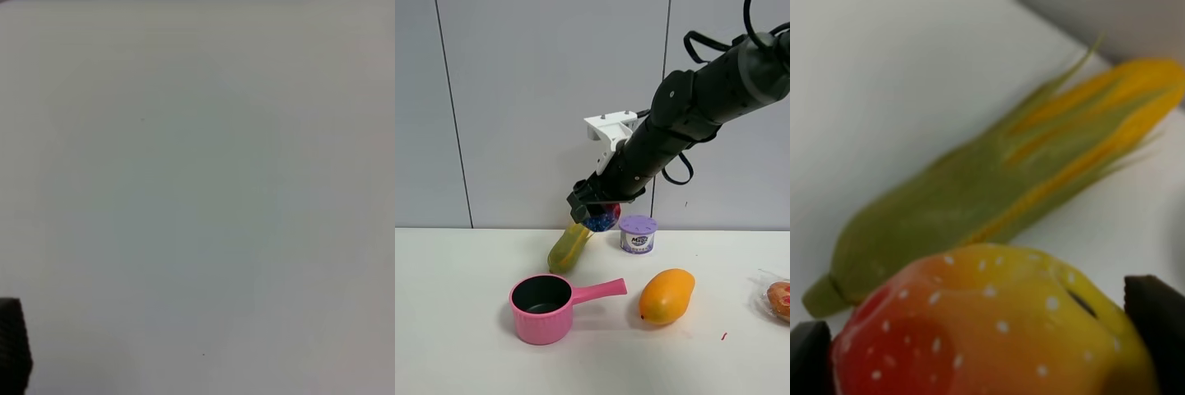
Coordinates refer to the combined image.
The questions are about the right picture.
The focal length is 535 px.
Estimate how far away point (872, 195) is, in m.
0.25
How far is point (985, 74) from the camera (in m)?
0.28
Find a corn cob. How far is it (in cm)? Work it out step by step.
Pixel: (984, 197)
Endpoints: (809, 313), (1172, 60)
Span in pixels = √((1172 - 809)² + (313 - 60)²) = 442 px
Actual span ≈ 21.2 cm
Distance = focal length · actual span / span in pixels = 535 · 21.2 / 442 = 25.7 cm
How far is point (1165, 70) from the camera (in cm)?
27.5
